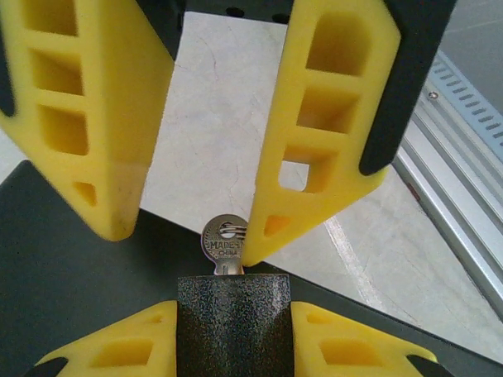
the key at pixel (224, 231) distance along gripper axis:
0.02 m
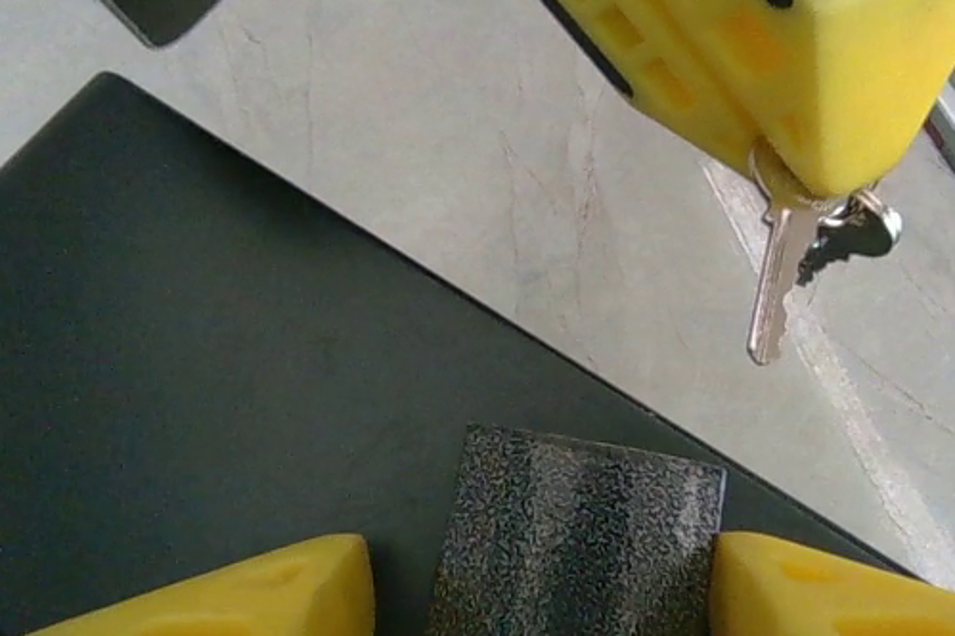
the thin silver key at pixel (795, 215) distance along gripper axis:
0.04 m
